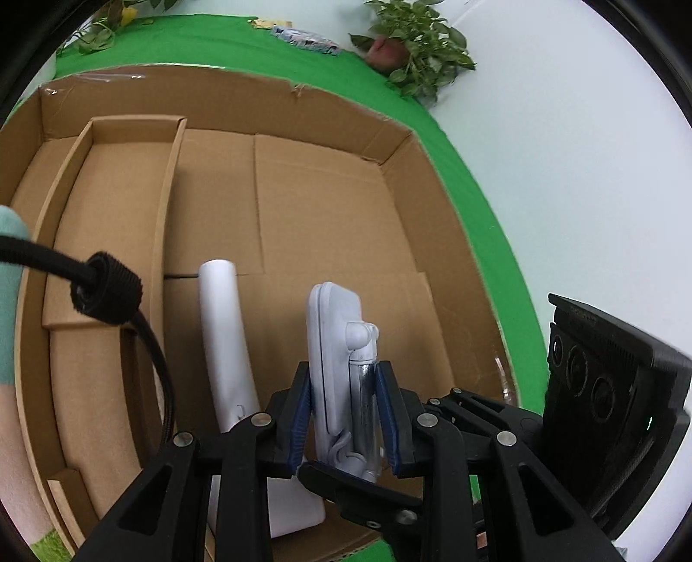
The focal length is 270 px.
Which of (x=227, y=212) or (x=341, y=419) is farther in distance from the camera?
(x=227, y=212)

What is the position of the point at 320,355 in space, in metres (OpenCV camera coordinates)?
(-0.011, 0.024, 0.110)

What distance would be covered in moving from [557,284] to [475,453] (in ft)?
1.930

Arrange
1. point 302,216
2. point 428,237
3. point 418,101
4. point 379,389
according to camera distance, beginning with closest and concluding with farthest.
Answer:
point 379,389 < point 302,216 < point 428,237 < point 418,101

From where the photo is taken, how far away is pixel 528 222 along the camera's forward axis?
499 millimetres

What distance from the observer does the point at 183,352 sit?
0.452ft

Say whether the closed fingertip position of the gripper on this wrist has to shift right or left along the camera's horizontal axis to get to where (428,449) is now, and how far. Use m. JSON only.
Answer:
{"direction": "right", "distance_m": 0.026}

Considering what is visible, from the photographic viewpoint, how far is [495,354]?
0.683ft

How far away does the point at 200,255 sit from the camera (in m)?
0.164

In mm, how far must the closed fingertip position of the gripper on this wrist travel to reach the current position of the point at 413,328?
128

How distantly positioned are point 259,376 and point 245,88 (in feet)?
0.794

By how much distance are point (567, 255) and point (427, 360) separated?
477mm

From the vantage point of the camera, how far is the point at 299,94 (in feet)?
0.635

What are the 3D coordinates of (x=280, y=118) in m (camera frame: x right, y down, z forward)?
(-0.066, -0.181, 0.215)

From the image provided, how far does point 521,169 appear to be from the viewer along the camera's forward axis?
48.6 centimetres

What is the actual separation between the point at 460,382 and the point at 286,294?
186 millimetres

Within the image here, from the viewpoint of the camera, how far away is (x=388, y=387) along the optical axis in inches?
3.96

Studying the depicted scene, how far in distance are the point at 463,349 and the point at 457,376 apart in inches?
1.14

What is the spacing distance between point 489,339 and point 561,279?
0.426 metres

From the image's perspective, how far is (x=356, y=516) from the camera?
81mm

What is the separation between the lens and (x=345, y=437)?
11.1 cm

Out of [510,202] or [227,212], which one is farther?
[510,202]

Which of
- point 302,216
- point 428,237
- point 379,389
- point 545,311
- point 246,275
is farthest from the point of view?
point 545,311

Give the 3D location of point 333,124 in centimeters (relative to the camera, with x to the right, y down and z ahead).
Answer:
(-1.3, -18.7, 23.8)

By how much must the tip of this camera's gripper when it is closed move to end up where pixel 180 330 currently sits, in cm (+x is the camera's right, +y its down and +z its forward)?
(-10.3, -1.6, 1.1)

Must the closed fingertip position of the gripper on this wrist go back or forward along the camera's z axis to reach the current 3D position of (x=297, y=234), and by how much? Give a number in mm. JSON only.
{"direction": "forward", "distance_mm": 82}

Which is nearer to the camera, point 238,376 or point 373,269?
point 238,376
